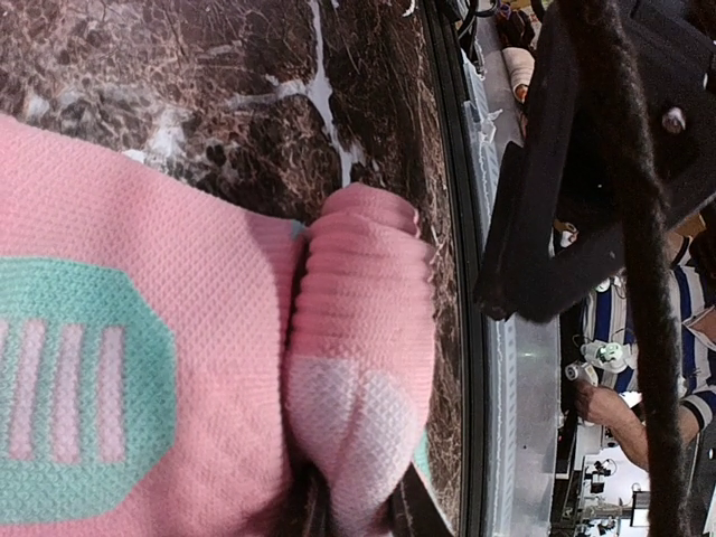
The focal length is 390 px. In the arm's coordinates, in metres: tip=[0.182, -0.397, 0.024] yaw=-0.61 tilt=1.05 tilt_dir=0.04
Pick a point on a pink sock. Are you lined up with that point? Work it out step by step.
Pink sock: pixel (134, 336)
Where the gripper would land if it went straight down: (311, 461)
Offset right in the picture: about -0.055 m
Offset up in the picture: about 0.038 m
Picture right, in the arm's axes = (cos(yaw), sin(yaw)) = (cos(-0.61), sin(-0.61)) = (0.820, -0.573)
Picture up, in the arm's axes = (-sin(yaw), cos(yaw)) = (0.573, 0.820)
Move = offset right * picture right + offset up * picture up = -0.055 * (0.820, -0.573) + 0.038 * (0.573, 0.820) = (-0.023, 0.063) m
New position = tip + move = (0.182, -0.397) + (-0.023, 0.063) = (0.159, -0.334) m
Length of the move = sqrt((-0.023)^2 + 0.063^2) = 0.067 m
Lined up (within 0.02 m)? 0.067 >= 0.02, so no
